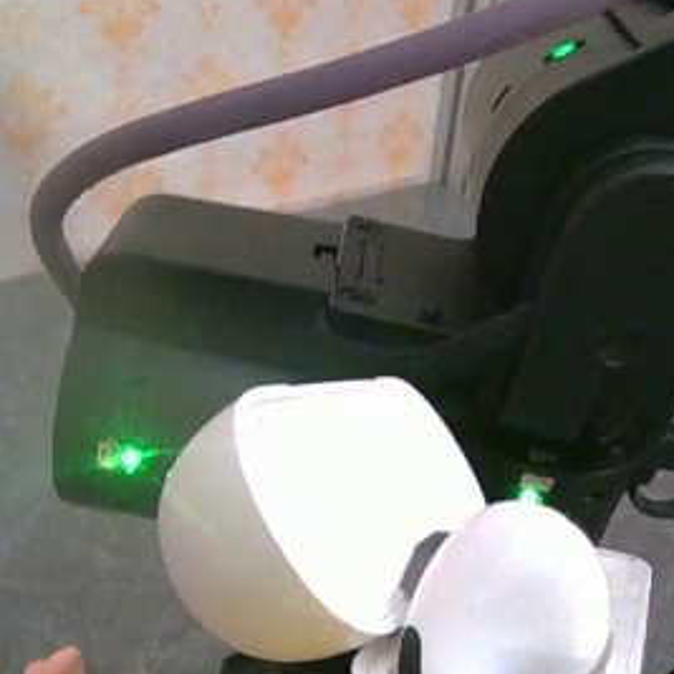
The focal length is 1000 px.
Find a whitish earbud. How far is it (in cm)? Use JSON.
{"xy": [511, 602], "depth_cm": 7.0}
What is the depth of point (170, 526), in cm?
7.3
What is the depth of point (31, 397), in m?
0.538
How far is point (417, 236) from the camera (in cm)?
22.5
